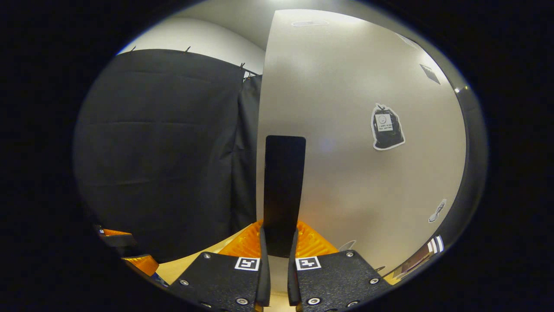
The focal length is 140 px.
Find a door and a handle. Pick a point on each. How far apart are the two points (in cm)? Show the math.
Door: pixel (346, 108), depth: about 14.3 cm
Handle: pixel (283, 173), depth: about 11.9 cm
Gap across the image: about 11.5 cm
Depth gap = 14.3 - 11.9 = 2.4 cm
Distance = sqrt(gap across the image^2 + depth gap^2) = sqrt(11.5^2 + 2.4^2) = 11.7 cm
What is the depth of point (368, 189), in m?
0.140
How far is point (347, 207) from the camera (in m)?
0.148
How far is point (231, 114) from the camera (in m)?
0.873
